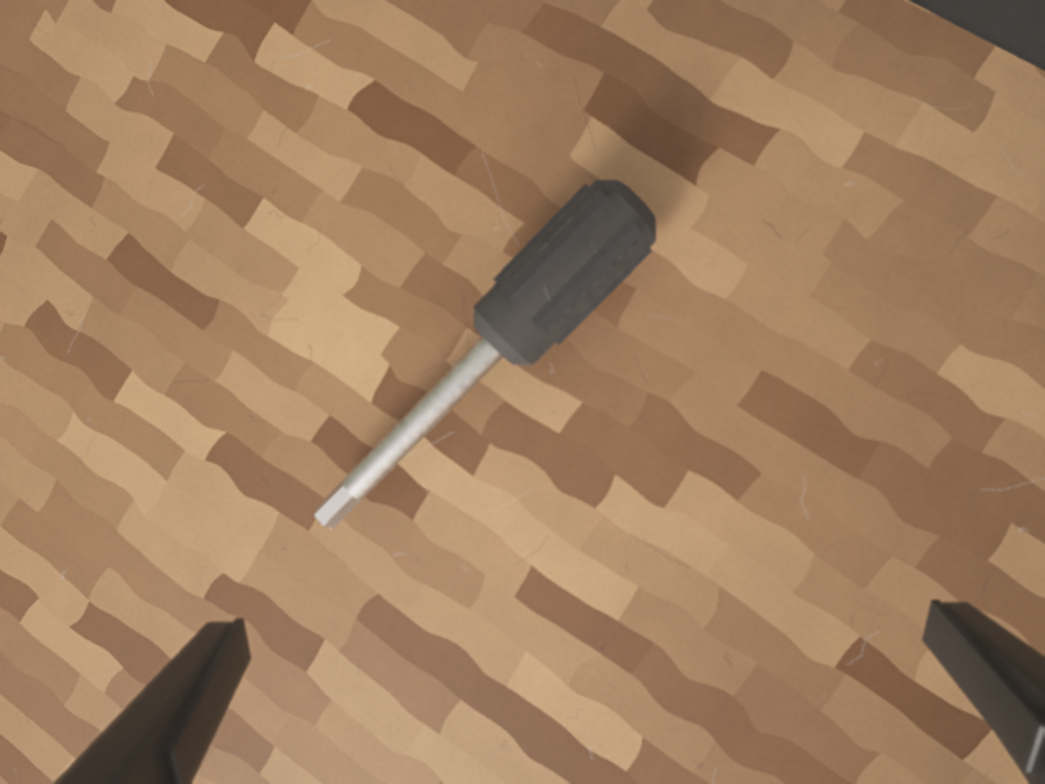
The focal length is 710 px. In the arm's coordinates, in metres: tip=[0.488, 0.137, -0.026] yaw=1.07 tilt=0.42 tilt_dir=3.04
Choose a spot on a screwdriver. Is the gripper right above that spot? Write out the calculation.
Screwdriver: pixel (523, 316)
Spot straight below the gripper: (605, 549)
Gap right in the picture ~ -0.014 m
Gap up in the picture ~ 0.051 m
Picture right, in the arm's axes = (cos(yaw), sin(yaw)) = (cos(1.07), sin(1.07)) = (0.480, 0.877)
Picture up, in the arm's axes = (-sin(yaw), cos(yaw)) = (-0.877, 0.480)
Move = gap right * picture right + gap up * picture up = -0.014 * (0.480, 0.877) + 0.051 * (-0.877, 0.480) = (-0.051, 0.012) m
Goal = tip + move = (0.488, 0.137) + (-0.051, 0.012) = (0.437, 0.149) m
Distance to move = sqrt((-0.051)**2 + 0.012**2) = 0.052 m
Lined up (within 0.02 m)? 0.052 >= 0.02, so no
